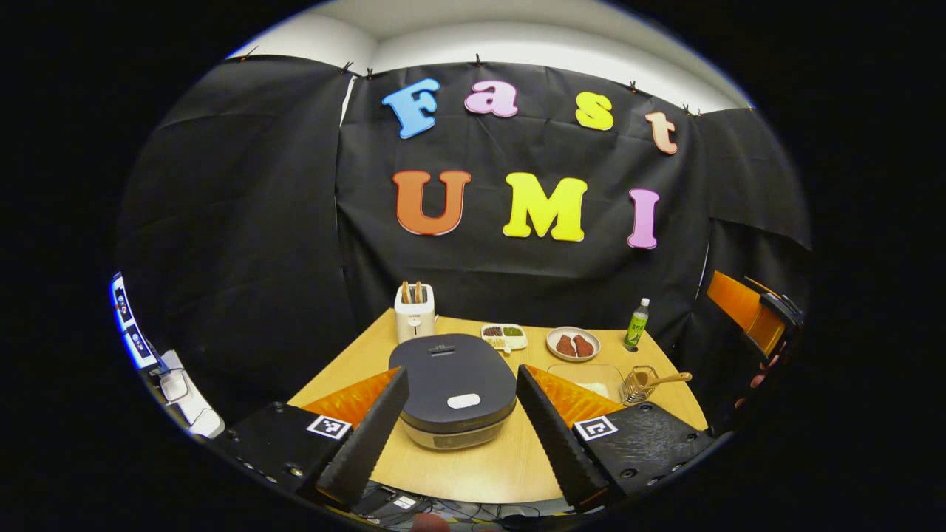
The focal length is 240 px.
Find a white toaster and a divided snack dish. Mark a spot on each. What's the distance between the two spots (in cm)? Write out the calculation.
White toaster: pixel (414, 313), depth: about 61.7 cm
Divided snack dish: pixel (504, 336), depth: about 73.2 cm
Difference in the image plane: about 28.3 cm
Depth difference = 73.2 - 61.7 = 11.5 cm
Total distance = sqrt(difference in the image plane^2 + depth difference^2) = sqrt(28.3^2 + 11.5^2) = 30.5 cm
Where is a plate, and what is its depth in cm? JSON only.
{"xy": [573, 344], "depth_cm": 67.2}
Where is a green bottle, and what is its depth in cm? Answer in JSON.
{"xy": [636, 324], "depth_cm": 60.8}
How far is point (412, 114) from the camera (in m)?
0.784
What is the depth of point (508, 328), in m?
0.782
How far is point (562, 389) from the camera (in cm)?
10.7
